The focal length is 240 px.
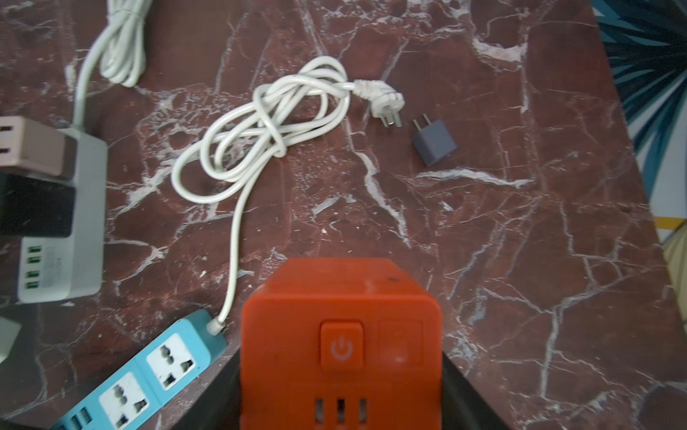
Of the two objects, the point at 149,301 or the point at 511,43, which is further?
the point at 511,43

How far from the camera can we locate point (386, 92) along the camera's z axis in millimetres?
253

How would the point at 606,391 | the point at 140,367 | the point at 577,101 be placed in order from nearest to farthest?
the point at 140,367, the point at 606,391, the point at 577,101

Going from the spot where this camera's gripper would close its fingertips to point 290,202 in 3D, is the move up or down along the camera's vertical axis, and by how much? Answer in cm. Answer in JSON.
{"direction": "up", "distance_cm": 6.0}

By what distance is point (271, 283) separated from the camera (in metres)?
0.078

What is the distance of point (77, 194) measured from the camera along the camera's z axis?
240 mm

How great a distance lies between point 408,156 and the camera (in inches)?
10.83

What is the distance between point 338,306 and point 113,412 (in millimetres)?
285

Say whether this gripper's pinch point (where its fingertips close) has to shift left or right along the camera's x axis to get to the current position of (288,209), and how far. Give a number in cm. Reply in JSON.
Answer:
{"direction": "left", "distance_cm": 5.5}

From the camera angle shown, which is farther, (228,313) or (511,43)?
(511,43)

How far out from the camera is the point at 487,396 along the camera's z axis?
0.215 ft

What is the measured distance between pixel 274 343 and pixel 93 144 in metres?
0.327

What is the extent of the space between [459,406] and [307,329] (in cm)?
4.6

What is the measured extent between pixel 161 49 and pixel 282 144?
0.673ft

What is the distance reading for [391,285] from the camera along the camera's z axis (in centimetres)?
7.8

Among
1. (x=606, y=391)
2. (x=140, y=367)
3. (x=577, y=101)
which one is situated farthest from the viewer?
(x=577, y=101)

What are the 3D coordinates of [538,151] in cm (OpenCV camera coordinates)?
(23.0, -6.5, 27.6)

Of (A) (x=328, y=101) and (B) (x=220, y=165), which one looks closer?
(B) (x=220, y=165)

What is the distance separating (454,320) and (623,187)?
0.786ft

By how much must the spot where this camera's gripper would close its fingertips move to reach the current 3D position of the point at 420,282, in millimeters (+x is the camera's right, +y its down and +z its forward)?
(88, 20, 162)

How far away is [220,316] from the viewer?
0.244 m

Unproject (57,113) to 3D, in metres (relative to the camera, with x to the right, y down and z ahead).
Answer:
(-0.327, -0.107, 0.281)

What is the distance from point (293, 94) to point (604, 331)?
0.396 m

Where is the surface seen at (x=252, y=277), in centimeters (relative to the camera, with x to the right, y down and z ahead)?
(-9.1, 6.5, 25.7)

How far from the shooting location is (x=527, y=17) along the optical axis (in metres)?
0.298

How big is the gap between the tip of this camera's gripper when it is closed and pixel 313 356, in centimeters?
3.1

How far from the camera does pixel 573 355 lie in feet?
0.815
